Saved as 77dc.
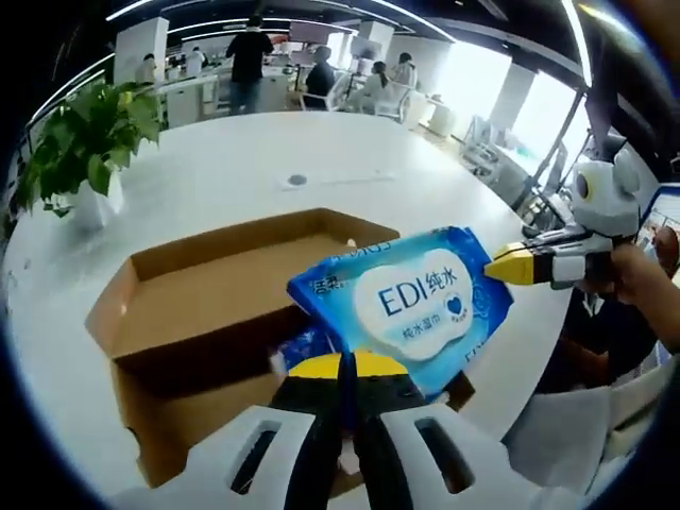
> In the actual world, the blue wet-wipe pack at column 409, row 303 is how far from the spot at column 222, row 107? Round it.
The straight-line distance between the blue wet-wipe pack at column 409, row 303 and the spot at column 222, row 107 is 300 centimeters.
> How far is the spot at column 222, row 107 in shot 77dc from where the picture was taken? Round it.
The camera sees the spot at column 222, row 107 in shot 77dc at a depth of 198 centimeters.
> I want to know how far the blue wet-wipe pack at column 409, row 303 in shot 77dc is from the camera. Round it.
From the lens, the blue wet-wipe pack at column 409, row 303 in shot 77dc is about 14 centimeters away.
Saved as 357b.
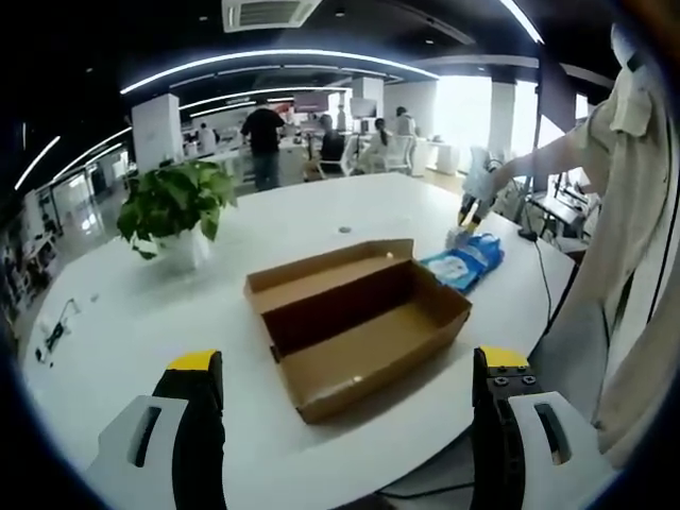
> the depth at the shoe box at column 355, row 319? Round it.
From the lens, the shoe box at column 355, row 319 is about 40 centimeters away.
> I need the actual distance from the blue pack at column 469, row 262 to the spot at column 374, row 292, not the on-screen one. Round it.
The blue pack at column 469, row 262 and the spot at column 374, row 292 sit about 27 centimeters from each other.
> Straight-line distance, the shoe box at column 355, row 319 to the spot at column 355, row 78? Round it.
Measured point to point, the shoe box at column 355, row 319 and the spot at column 355, row 78 are 682 centimeters apart.
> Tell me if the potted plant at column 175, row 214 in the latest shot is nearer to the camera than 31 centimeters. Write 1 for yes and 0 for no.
0
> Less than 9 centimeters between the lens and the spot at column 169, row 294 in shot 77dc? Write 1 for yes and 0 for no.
0
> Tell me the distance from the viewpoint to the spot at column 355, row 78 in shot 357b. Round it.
Judging by eye, the spot at column 355, row 78 in shot 357b is 495 centimeters from the camera.
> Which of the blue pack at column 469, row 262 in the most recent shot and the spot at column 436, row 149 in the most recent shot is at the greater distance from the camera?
Out of the blue pack at column 469, row 262 in the most recent shot and the spot at column 436, row 149 in the most recent shot, the one further from the camera is the spot at column 436, row 149 in the most recent shot.
